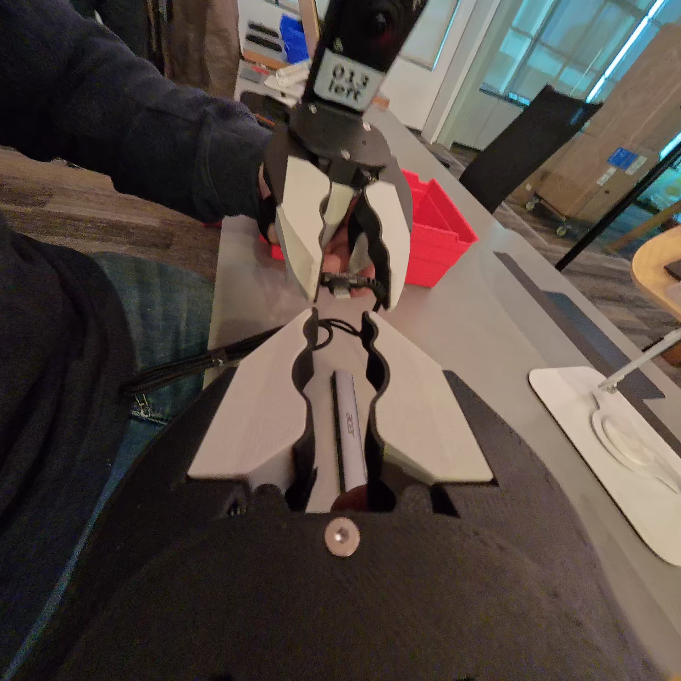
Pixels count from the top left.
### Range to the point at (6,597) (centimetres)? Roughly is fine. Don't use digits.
Sixteen centimetres.

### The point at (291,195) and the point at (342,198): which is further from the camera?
The point at (342,198).

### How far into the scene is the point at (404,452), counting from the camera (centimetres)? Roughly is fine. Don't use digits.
Seven centimetres.

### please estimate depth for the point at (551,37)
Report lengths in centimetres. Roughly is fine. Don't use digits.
Three hundred ninety-nine centimetres.

